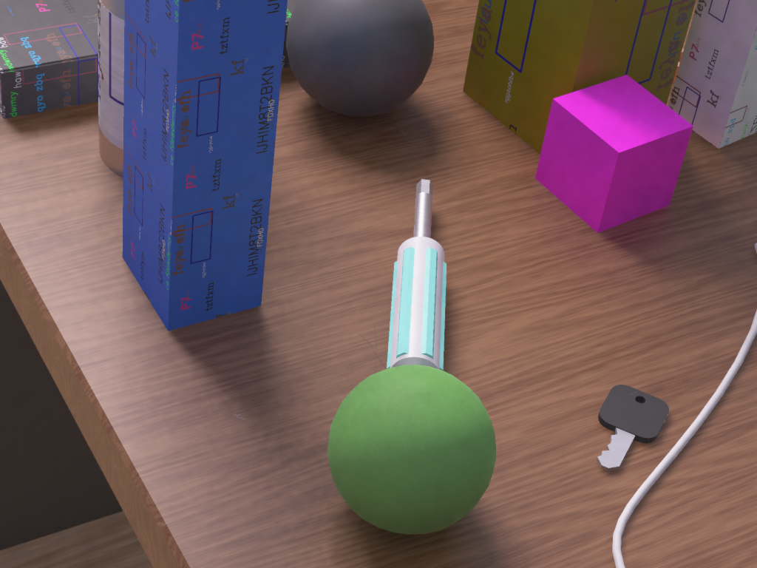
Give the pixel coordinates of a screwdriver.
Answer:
(418,293)

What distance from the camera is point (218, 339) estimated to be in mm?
596

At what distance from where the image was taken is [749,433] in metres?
0.590

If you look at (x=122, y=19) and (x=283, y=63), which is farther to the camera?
(x=283, y=63)

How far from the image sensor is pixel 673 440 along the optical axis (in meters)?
0.583

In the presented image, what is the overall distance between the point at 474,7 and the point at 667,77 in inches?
5.05

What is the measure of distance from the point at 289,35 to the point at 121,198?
10.8 cm

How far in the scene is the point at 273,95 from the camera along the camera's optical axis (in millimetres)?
545

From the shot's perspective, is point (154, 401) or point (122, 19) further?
point (122, 19)

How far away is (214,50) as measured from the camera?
1.706ft

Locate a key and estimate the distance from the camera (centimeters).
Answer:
(629, 422), 58.3 centimeters

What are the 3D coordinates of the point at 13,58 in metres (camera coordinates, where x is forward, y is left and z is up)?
(0.677, 0.159, 0.098)

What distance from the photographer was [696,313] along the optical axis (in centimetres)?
63.9

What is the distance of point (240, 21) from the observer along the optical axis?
1.698ft

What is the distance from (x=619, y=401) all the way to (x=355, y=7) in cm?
20.8

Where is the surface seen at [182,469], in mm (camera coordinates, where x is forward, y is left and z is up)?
(544, 69, -65)

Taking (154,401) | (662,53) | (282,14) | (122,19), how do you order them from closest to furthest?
(282,14)
(154,401)
(122,19)
(662,53)

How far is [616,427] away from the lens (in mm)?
581

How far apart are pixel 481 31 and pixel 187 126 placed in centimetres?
22.2
